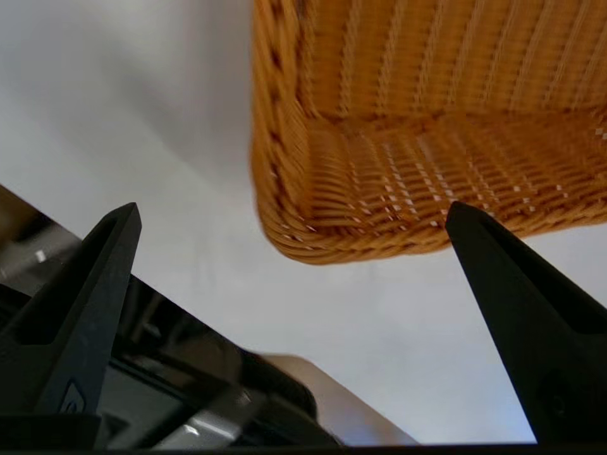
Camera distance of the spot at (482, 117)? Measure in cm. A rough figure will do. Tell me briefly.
The spot at (482, 117) sits 26 cm from the camera.

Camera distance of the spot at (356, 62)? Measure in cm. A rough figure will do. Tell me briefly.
The spot at (356, 62) sits 22 cm from the camera.

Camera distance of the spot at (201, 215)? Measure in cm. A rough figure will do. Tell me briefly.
The spot at (201, 215) sits 24 cm from the camera.

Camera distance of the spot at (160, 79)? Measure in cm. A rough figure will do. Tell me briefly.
The spot at (160, 79) sits 19 cm from the camera.

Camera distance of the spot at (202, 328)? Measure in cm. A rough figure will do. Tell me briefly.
The spot at (202, 328) sits 28 cm from the camera.

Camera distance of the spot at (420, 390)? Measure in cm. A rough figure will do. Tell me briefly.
The spot at (420, 390) sits 42 cm from the camera.

